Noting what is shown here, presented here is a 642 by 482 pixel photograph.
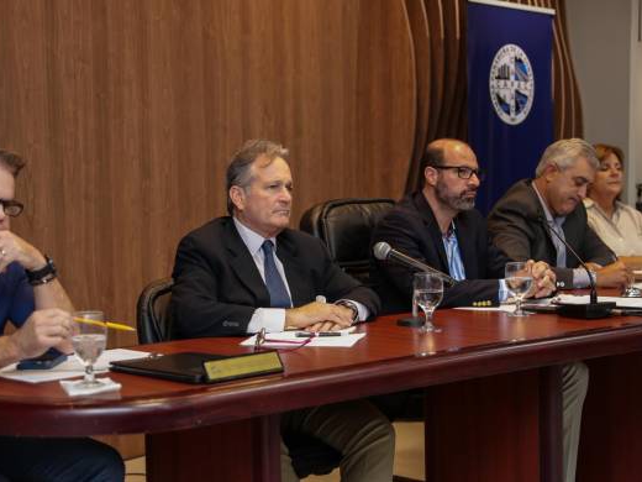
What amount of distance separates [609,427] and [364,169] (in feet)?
7.34

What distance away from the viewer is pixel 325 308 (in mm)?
2683

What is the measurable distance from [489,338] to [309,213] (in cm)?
117

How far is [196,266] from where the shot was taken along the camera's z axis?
287cm

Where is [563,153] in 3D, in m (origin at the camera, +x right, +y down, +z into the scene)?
(0.96, -0.35, 4.05)

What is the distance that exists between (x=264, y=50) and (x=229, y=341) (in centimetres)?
248

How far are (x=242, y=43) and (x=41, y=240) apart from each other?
4.46ft

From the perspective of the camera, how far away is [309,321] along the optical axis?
2.64 m

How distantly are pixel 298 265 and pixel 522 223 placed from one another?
1219 mm

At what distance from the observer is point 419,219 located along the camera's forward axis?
3.49m

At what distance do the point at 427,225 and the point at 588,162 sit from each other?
0.89 metres

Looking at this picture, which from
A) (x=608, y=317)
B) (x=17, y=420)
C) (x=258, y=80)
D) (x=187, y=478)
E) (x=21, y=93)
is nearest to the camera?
(x=17, y=420)

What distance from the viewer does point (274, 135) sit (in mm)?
4765

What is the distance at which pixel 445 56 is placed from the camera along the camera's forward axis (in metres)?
5.62

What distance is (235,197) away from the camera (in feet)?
9.94

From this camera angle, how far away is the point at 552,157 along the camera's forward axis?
4.08 m

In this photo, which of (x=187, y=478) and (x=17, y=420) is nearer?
(x=17, y=420)

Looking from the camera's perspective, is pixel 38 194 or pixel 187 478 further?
pixel 38 194

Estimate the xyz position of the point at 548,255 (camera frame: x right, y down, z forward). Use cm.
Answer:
(90, 6, 403)

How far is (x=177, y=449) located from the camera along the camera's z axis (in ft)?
7.74

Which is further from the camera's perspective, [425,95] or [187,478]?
[425,95]

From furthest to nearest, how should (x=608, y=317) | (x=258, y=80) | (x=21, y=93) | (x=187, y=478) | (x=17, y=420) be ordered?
(x=258, y=80) → (x=21, y=93) → (x=608, y=317) → (x=187, y=478) → (x=17, y=420)

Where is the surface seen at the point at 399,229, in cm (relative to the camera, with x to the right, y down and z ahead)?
(26, -4, 343)
